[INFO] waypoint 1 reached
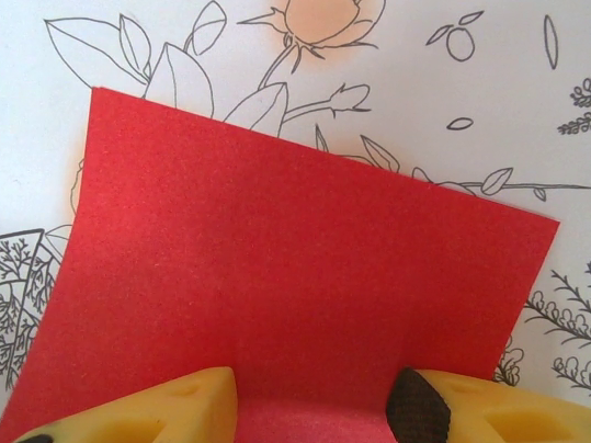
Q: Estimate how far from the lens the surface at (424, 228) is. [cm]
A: 8.0cm
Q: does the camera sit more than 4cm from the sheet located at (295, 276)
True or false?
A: true
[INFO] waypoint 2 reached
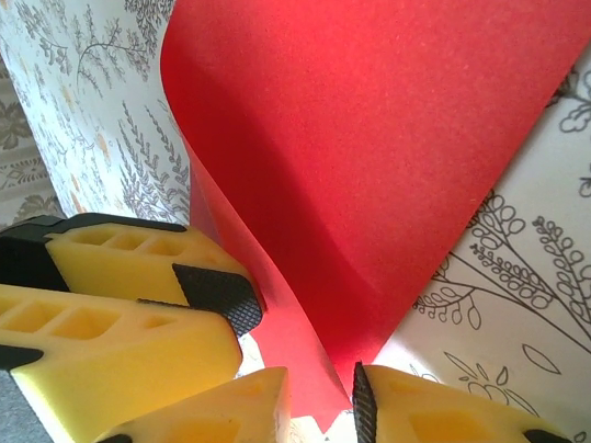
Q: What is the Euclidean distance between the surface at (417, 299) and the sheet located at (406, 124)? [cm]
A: 3.7cm
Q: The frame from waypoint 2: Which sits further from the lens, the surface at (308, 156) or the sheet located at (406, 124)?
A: the surface at (308, 156)
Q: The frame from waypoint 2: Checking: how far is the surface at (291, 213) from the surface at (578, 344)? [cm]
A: 6.7cm
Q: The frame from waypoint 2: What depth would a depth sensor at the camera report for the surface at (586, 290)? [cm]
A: 5.8cm
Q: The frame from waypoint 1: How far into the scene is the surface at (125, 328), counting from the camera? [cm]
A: 9.8cm
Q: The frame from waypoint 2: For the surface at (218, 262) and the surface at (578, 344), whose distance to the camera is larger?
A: the surface at (218, 262)
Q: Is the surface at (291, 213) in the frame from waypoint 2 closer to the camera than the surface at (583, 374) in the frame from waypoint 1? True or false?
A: false
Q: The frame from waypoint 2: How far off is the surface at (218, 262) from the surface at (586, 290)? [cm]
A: 8.8cm
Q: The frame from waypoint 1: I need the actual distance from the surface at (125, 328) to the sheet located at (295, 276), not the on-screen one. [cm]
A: 4.1cm
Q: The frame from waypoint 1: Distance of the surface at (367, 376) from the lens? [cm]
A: 8.9cm
